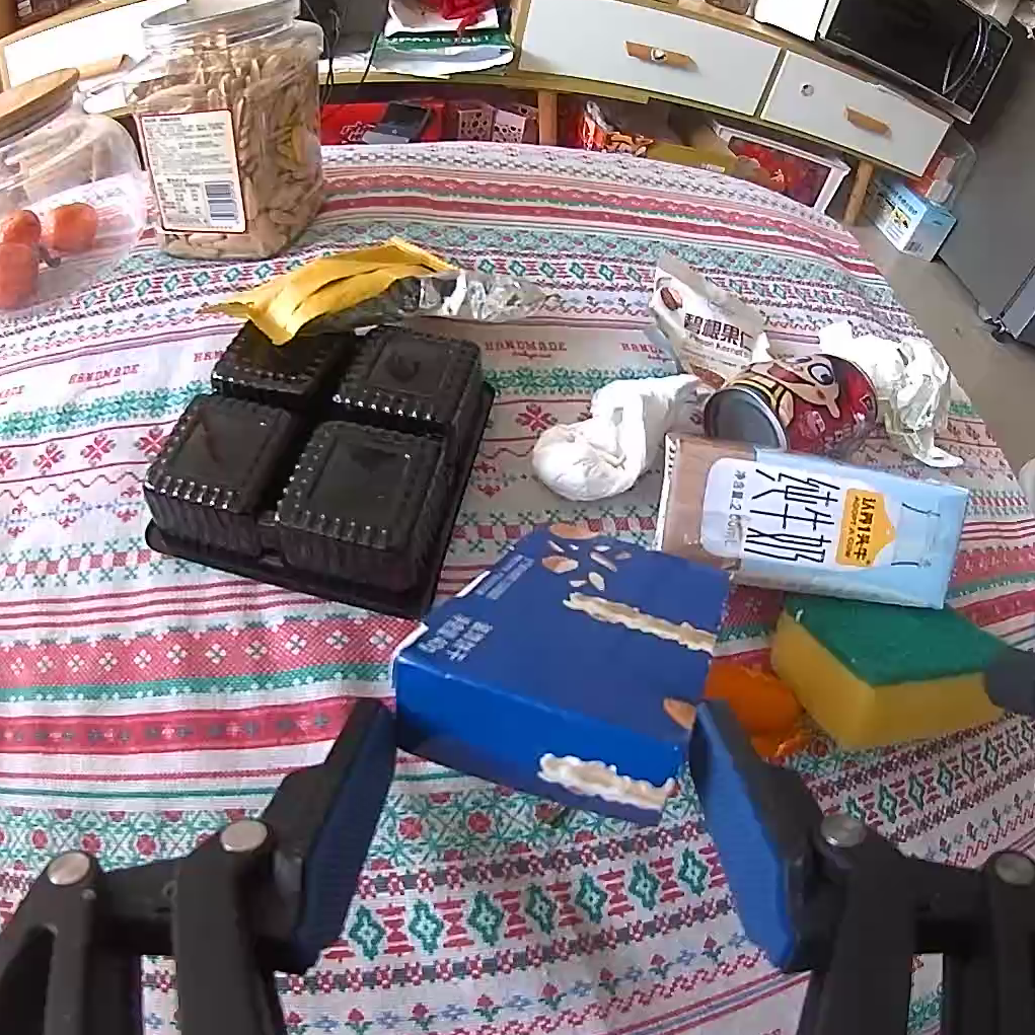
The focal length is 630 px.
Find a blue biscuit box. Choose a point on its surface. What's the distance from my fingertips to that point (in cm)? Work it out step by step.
Where the fingertips would meet: at (539, 719), depth ≈ 13.1 cm
Blue biscuit box: at (558, 679), depth ≈ 11.2 cm
Forward = object depth - fingertip depth = 11.2 - 13.1 = -1.9 cm
Right of the fingertips ≈ 0.3 cm
Down from the fingertips ≈ -1.2 cm
Total distance = √(forward² + right² + down²) = √((-1.9)² + 0.3² + (-1.2)²) = 2.3 cm
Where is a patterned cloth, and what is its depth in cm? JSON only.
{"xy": [541, 1009], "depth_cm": 14.6}
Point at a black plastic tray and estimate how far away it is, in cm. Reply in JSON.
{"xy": [271, 570], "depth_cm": 19.7}
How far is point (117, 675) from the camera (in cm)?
17.5
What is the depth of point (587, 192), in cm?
38.3
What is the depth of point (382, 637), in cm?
20.0
